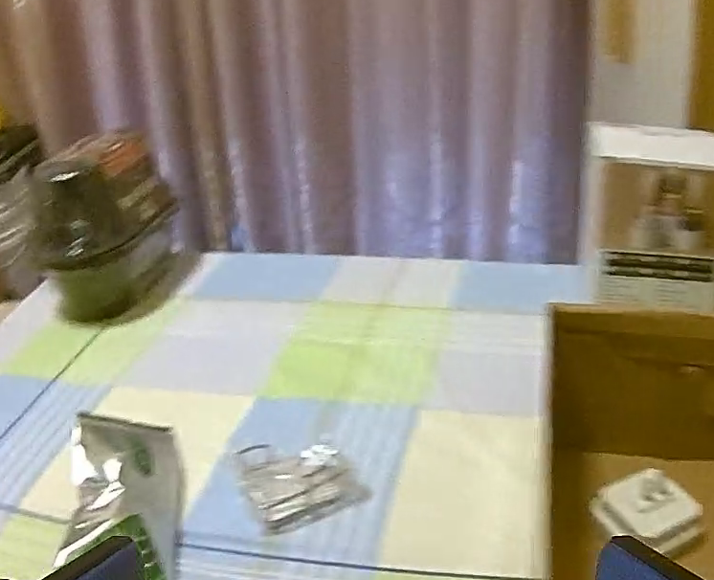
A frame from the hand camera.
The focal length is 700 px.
In this image, the depth of the spot at <0, 37> is roughly 1.71 metres.
From where the picture was taken, the spot at <167, 324> is about 0.76 metres away.
The range from the camera to the spot at <245, 428> is 0.59 metres.
From the viewpoint of this photo, the spot at <426, 181> is 1.72 metres away.
The segment joining the spot at <129, 66> and the spot at <671, 207> has a length of 1.41 metres.
The depth of the spot at <5, 161> is 1.59 metres.
From the look of it, the spot at <129, 66> is 1.64 metres from the camera.
